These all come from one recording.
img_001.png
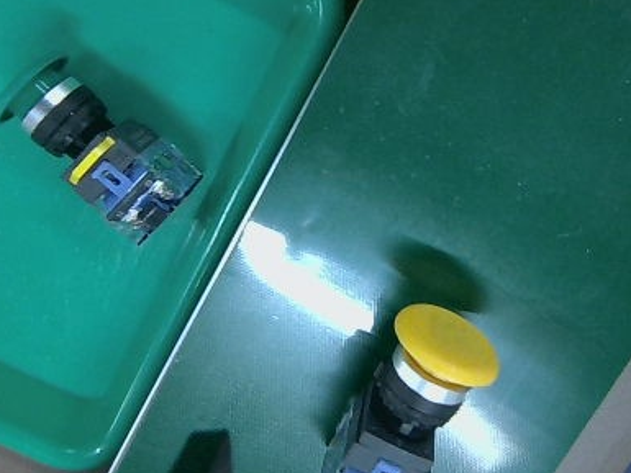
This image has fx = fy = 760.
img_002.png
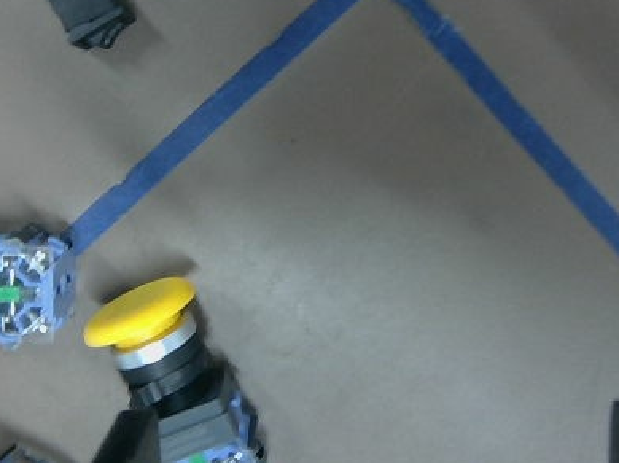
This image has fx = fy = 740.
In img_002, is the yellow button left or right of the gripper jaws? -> left
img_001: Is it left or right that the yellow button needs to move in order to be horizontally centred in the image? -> left
